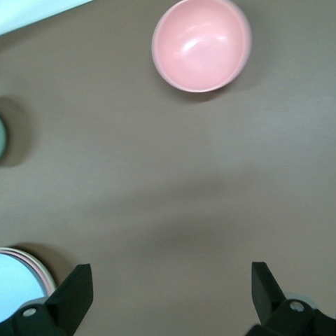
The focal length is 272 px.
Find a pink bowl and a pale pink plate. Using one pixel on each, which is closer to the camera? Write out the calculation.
Pink bowl: at (201, 45), depth: about 42.4 cm
Pale pink plate: at (38, 270), depth: about 48.0 cm
Comparison: 42.4 < 48.0
Closer: pink bowl
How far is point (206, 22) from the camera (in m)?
0.406
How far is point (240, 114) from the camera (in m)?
0.429
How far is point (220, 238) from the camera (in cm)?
44.5
